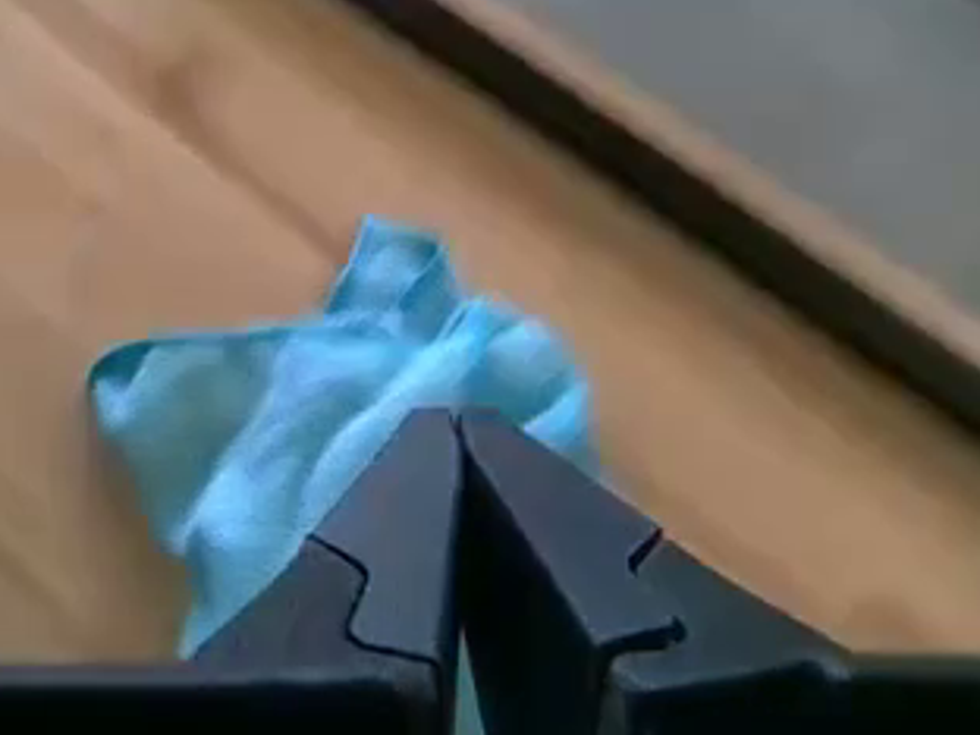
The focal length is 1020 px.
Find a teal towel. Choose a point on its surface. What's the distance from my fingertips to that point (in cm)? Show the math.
Where the fingertips would meet: pixel (467, 454), depth ≈ 10.9 cm
Teal towel: pixel (246, 416), depth ≈ 32.8 cm
Forward = object depth − fingertip depth = 32.8 − 10.9 = 21.9 cm
Right of the fingertips ≈ -5.0 cm
Down from the fingertips ≈ 2.5 cm
Straight-line distance = √(forward² + right² + down²) = √(21.9² + (-5.0)² + 2.5²) = 22.6 cm
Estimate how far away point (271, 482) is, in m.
0.302
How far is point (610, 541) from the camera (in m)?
0.074
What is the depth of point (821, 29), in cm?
155.4
